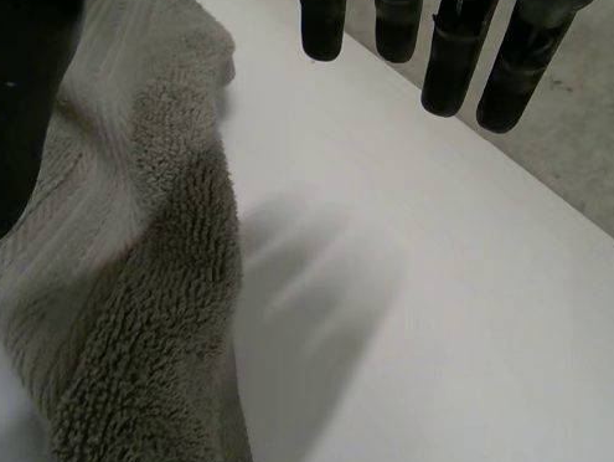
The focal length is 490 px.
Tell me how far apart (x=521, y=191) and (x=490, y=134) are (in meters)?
0.104

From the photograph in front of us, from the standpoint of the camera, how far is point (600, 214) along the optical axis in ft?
2.149

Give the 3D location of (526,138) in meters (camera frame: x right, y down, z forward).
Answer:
(0.296, -0.125, 0.661)

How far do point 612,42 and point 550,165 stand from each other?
161 millimetres

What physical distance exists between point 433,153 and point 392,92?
11.7 cm

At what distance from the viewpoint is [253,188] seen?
367 mm

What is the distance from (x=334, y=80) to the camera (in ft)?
1.851

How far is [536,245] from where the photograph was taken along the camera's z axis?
20.73 inches

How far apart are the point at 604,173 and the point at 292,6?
46.8 centimetres

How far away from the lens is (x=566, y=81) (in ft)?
2.024

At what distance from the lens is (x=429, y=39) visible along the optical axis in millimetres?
661

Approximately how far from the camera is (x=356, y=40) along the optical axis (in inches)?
27.81

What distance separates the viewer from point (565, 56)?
608mm

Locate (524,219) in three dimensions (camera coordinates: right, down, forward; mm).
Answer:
(247, -13, 557)

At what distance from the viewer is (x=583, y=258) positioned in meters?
0.559

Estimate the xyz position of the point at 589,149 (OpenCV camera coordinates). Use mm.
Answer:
(366, -105, 634)
